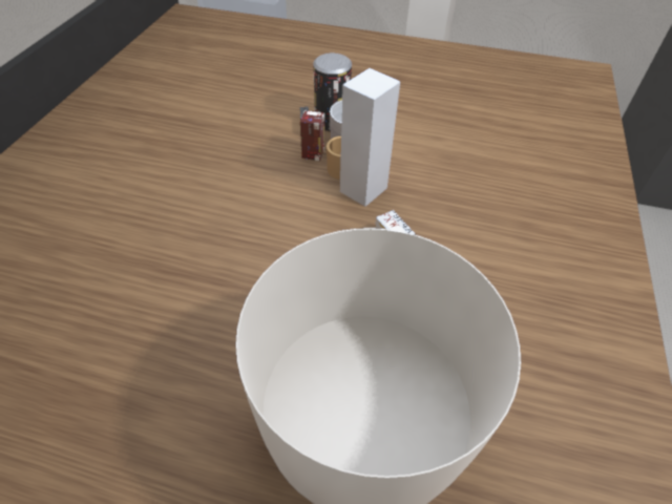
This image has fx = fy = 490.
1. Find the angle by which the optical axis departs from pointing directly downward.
41°
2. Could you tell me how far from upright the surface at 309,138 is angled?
0°
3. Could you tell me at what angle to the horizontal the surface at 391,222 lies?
0°
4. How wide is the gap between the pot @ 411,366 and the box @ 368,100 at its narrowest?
0.202 metres
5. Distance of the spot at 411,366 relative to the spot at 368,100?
0.344 metres
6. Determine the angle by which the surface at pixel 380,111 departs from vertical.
0°
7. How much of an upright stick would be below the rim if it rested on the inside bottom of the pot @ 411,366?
0.159 metres
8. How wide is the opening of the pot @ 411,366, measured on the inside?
0.248 metres
